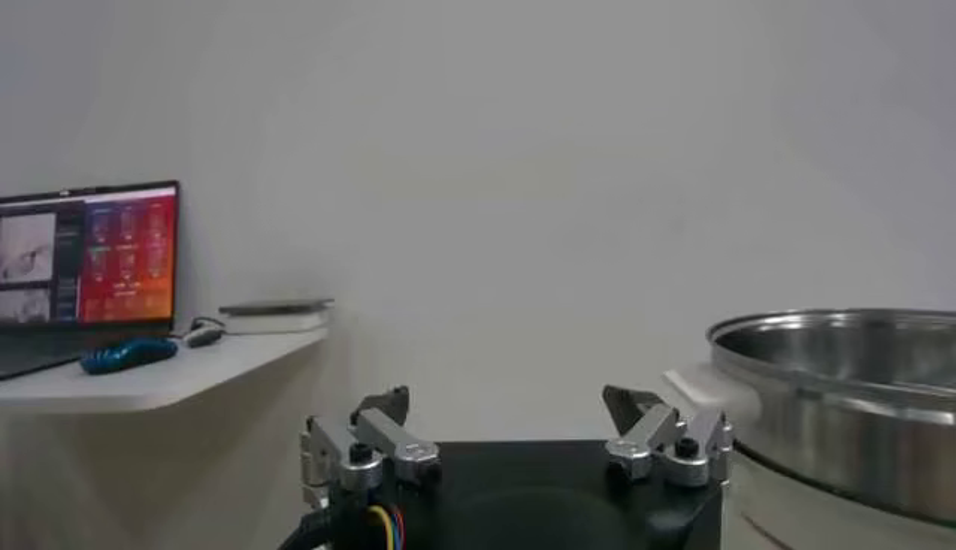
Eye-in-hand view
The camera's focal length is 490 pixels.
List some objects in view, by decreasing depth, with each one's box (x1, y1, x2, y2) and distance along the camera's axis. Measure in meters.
laptop: [0, 181, 179, 380]; 0.750 m
white box: [224, 311, 327, 335]; 0.672 m
small gray plastic object: [182, 324, 224, 348]; 0.635 m
blue computer mouse: [81, 338, 178, 375]; 0.518 m
stainless steel pot: [708, 309, 956, 526]; 0.271 m

